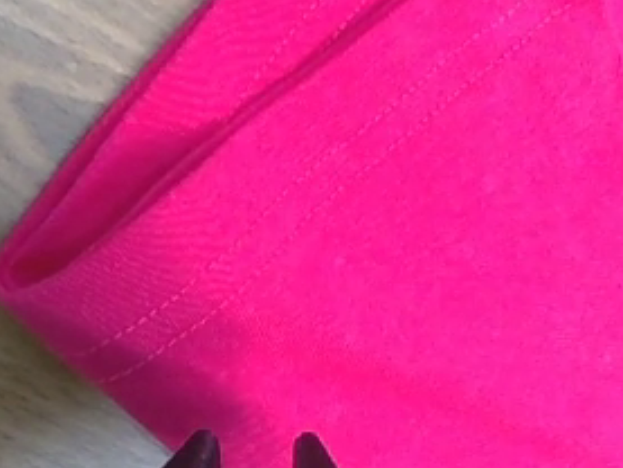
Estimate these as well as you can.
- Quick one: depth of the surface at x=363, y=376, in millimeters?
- 179 millimeters
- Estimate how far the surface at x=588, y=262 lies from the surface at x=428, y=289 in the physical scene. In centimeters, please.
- 4.5 centimeters
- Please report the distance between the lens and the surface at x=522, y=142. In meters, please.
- 0.191 meters
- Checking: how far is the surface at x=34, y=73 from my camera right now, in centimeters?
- 14.6 centimeters
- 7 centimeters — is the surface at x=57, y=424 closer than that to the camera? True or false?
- false
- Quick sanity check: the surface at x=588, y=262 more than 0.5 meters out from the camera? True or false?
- false
